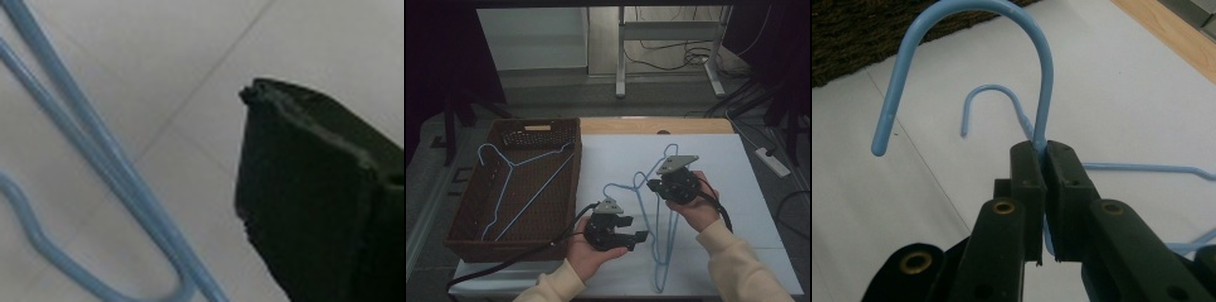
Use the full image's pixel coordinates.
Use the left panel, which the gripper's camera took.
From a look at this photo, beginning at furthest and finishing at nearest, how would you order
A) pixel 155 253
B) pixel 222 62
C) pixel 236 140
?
pixel 222 62, pixel 236 140, pixel 155 253

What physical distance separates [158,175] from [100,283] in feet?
0.182

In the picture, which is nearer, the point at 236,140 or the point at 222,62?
the point at 236,140

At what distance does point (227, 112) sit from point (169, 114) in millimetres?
30

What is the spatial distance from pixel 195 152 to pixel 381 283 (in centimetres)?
16.6

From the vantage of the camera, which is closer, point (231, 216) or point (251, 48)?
point (231, 216)

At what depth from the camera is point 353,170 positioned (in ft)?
0.296

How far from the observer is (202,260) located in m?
0.226

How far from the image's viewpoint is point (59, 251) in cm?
19.1

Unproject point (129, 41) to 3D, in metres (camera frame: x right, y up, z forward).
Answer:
(-0.031, 0.045, 0.267)

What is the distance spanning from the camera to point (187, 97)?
0.267 meters

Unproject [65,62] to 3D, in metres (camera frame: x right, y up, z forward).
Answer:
(-0.052, 0.034, 0.241)

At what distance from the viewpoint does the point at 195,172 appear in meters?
0.247

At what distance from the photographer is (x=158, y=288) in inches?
8.22

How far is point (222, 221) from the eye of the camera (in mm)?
241

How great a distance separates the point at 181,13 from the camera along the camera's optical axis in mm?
296

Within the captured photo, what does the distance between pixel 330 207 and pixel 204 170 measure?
0.516 ft
